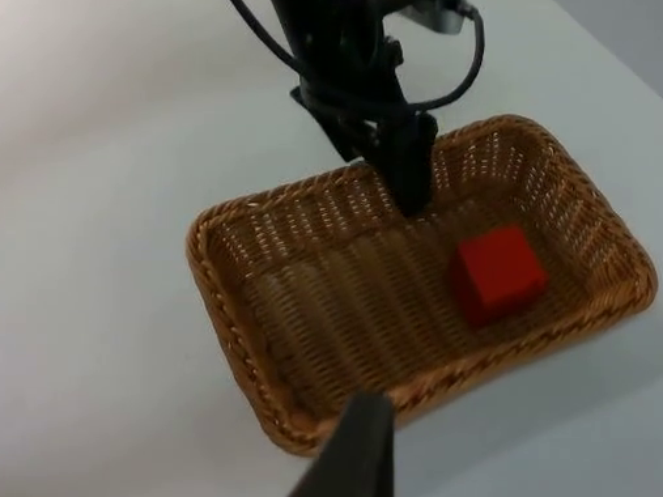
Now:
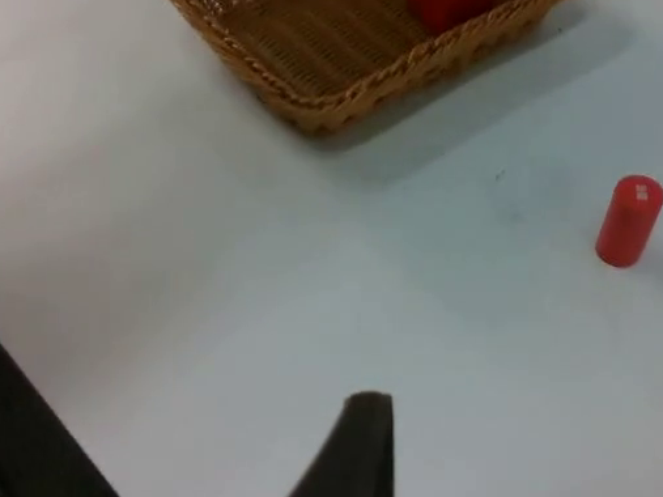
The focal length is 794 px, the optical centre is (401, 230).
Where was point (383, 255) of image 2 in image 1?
out of view
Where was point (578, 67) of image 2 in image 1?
[616, 385]
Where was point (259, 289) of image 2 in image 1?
out of view
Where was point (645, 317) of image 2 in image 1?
out of view
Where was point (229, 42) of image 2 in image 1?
[235, 334]
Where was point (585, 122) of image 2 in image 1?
[609, 466]
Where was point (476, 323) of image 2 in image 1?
out of view
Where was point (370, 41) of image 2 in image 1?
[397, 315]
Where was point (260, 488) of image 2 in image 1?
out of view
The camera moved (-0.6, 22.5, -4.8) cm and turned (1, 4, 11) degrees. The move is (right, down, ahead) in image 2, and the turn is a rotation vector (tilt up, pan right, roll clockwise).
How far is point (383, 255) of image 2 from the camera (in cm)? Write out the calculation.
Same point in image 1: out of view, so can't triangulate
Depth by eye ≈ 51.4 cm
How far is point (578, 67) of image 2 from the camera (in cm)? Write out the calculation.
Same point in image 1: (616, 385)
Lens distortion: small
With the camera's turn undone = (616, 385) rotated by (-1, -4, -11) degrees = (585, 358)
Shift in y = 358 - 67 = 291 px
Pixels from centre = 358 - 230 = 128 px
Depth = (focal length * move down - pixels from centre * move ahead) / shift = (794 * 22.5 - 128 * (-4.8)) / 291 = (17865 - (-614.4)) / 291 = 18479.4 / 291 = 63.5 cm
